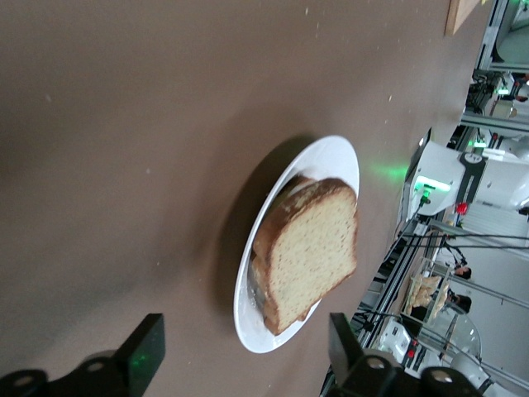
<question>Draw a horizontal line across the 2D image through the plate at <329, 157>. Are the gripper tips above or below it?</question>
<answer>below</answer>
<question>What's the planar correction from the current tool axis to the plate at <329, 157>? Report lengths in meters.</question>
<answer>0.071 meters right and 0.092 meters up</answer>
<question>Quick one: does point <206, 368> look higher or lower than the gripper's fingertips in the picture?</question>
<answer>lower</answer>
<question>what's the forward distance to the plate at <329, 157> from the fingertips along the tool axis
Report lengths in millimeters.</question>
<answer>159 millimeters</answer>
